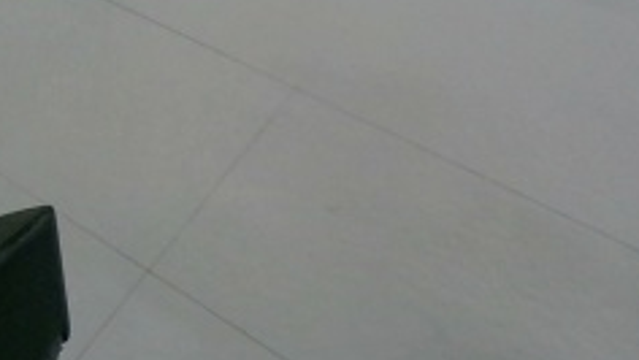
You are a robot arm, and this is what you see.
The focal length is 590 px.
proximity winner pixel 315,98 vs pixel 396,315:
pixel 396,315
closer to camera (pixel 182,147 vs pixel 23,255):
pixel 23,255
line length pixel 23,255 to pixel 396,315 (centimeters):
13.4
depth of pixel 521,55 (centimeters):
24.5
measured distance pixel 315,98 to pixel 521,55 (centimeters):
8.7
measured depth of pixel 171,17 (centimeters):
25.9
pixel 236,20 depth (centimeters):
25.7
